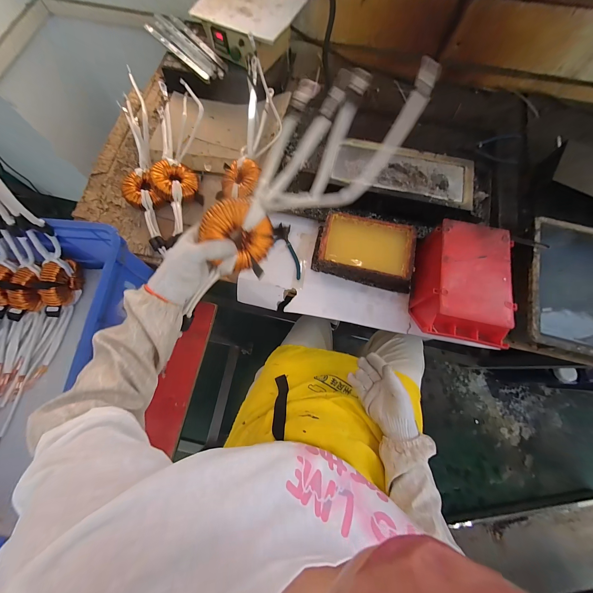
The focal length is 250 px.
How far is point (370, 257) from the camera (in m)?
0.540
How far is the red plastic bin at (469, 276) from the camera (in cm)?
51.9
